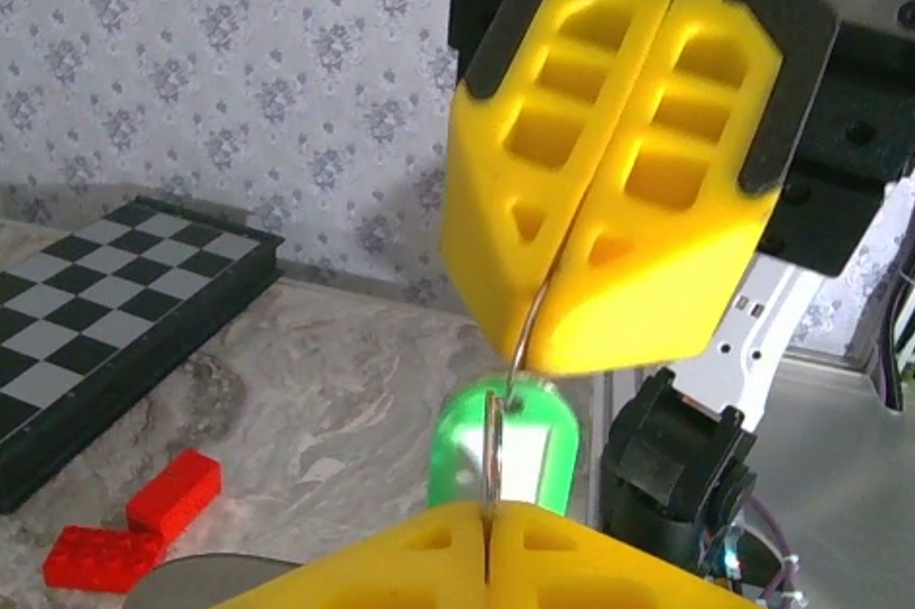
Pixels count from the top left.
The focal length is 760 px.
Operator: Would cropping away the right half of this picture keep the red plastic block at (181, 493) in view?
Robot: yes
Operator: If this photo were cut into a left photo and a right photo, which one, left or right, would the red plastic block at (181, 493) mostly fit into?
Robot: left
